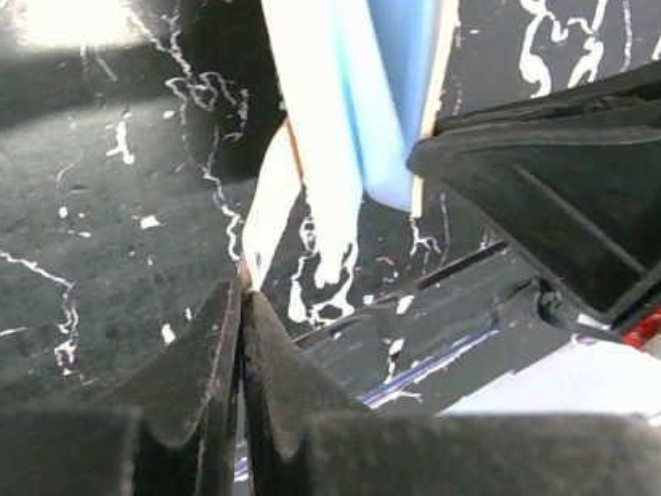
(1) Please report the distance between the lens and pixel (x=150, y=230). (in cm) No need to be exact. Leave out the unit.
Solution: 24
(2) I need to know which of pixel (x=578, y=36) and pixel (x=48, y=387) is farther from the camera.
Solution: pixel (x=578, y=36)
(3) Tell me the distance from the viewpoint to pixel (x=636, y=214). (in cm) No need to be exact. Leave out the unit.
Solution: 19
